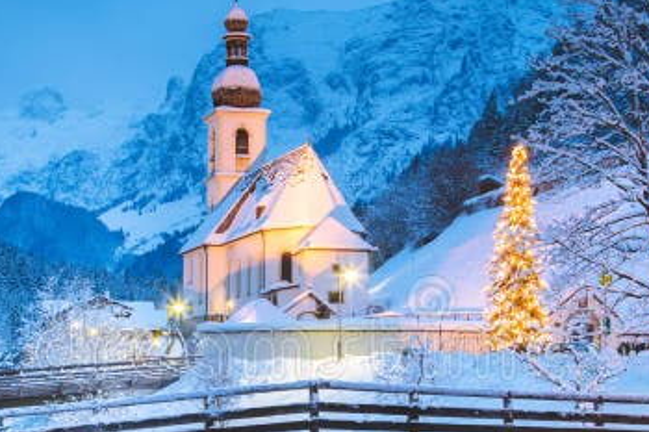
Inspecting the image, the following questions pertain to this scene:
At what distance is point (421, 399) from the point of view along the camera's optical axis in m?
31.3

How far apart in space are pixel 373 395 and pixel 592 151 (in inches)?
390

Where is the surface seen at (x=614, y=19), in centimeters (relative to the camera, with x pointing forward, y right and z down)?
(3050, 783, -525)

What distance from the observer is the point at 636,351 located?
36382 mm

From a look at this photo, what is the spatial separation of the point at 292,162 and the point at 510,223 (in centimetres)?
3065

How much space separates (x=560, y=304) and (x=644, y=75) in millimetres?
6733

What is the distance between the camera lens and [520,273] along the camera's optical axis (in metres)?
38.7

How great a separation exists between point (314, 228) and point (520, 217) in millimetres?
24850

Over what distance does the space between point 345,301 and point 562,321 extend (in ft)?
98.8

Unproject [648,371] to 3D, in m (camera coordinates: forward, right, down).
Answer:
(33.52, 9.91, 4.78)

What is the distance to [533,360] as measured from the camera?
33466 mm

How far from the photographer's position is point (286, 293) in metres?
64.0

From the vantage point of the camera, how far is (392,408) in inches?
788

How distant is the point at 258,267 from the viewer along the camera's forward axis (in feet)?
222

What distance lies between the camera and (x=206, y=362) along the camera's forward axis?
1898 inches

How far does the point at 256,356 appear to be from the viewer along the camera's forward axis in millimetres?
49646

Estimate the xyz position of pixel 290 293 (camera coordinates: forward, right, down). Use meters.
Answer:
(63.76, -1.99, 4.54)
